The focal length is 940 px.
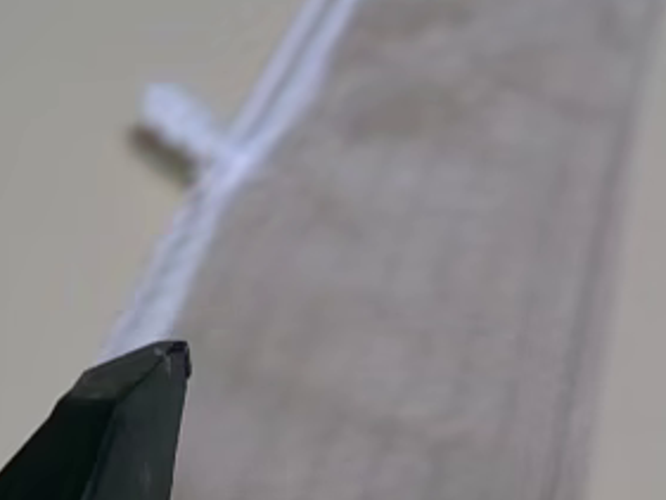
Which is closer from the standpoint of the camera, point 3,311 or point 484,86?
point 3,311

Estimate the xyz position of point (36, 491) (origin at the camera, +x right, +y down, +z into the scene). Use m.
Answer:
(-0.027, 0.022, 0.086)

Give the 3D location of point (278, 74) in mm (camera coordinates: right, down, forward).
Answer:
(-19, -63, 337)

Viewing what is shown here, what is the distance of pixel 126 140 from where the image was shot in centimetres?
31.3

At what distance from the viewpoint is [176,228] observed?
28.8 cm

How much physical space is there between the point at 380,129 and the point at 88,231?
0.103 metres

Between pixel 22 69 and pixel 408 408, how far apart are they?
190mm

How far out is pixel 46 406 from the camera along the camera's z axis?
0.245 metres

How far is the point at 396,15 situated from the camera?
0.363 meters

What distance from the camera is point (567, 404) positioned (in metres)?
0.251

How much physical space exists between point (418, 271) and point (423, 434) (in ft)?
0.184

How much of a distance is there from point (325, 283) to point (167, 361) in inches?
6.25

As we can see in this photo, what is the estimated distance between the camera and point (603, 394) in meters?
0.254

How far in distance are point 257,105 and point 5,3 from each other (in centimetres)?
11.2

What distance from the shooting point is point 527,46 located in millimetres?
354

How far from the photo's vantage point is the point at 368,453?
234 millimetres

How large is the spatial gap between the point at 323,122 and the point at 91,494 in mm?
245

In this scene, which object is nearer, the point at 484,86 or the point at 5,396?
the point at 5,396

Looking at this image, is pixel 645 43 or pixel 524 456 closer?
pixel 524 456

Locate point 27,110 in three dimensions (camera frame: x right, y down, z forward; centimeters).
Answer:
(-10.3, -4.7, 32.1)

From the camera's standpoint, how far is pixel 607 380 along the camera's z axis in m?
0.257
